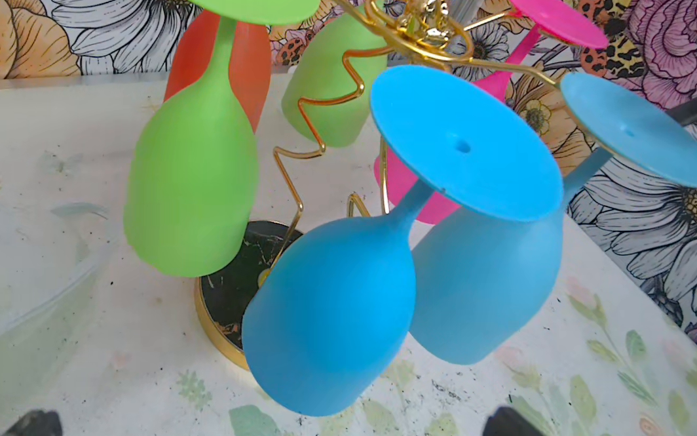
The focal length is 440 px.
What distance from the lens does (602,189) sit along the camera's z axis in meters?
0.821

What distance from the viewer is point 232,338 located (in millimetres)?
388

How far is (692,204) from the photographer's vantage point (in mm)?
741

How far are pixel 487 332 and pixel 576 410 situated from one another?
33.4 cm

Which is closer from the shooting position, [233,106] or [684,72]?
[233,106]

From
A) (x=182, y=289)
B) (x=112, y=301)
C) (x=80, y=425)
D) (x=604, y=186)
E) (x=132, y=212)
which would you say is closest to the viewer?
(x=132, y=212)

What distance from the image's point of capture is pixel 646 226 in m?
0.787

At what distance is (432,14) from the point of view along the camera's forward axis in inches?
9.39

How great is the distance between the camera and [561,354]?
584 mm

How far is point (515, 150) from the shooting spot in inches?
7.08

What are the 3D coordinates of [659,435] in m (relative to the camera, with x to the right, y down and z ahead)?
(0.332, 0.220, 0.570)

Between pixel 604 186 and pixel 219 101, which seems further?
pixel 604 186

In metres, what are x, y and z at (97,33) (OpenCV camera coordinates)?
(-0.331, -0.227, 0.521)

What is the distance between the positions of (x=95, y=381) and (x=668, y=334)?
722 millimetres

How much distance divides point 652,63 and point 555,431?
529 mm

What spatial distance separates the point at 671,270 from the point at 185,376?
74.6cm

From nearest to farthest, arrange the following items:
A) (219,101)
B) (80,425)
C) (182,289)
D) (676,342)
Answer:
(219,101)
(80,425)
(182,289)
(676,342)

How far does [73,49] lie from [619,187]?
853mm

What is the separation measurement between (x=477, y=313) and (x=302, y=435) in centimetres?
20.6

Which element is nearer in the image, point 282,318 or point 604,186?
point 282,318

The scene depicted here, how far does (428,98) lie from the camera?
17.9 cm

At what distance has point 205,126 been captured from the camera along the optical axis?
0.216m

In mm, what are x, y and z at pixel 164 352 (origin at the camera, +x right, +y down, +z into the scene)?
(-164, 110, 375)
